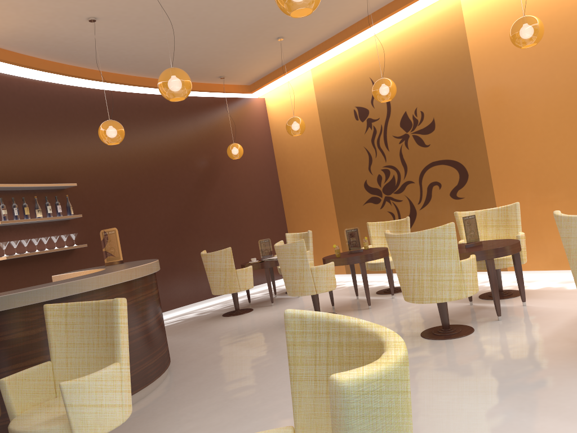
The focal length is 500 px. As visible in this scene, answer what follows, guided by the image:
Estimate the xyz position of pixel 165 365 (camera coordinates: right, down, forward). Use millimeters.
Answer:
(-1142, 1389, 4657)

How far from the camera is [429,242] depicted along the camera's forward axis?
13.9 feet

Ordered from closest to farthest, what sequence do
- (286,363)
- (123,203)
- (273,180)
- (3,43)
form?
(286,363) → (3,43) → (123,203) → (273,180)

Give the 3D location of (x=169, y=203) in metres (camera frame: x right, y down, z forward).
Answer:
(-2.05, -0.23, 8.61)

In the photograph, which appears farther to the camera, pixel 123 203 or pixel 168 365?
pixel 123 203

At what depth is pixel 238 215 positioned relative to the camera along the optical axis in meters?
9.59

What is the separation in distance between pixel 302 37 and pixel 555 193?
4.26 meters

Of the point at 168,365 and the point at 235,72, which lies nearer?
the point at 168,365

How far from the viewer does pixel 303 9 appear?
316cm

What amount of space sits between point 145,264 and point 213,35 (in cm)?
393

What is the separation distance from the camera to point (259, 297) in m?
8.71

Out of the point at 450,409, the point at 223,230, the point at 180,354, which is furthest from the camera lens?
the point at 223,230

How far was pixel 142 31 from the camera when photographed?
6514mm

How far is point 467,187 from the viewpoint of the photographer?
6890 mm

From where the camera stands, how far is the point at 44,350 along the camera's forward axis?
3.56 meters

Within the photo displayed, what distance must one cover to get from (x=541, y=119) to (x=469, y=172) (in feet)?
3.84

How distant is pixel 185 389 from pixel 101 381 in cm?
180

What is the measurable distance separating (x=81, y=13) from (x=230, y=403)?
4640mm

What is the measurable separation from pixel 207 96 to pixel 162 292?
3895mm

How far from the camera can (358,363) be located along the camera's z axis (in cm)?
131

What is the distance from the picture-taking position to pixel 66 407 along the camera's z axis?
8.08 ft

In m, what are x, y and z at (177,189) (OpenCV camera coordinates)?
(-1.94, -0.47, 8.77)

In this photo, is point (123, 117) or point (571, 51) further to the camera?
point (123, 117)
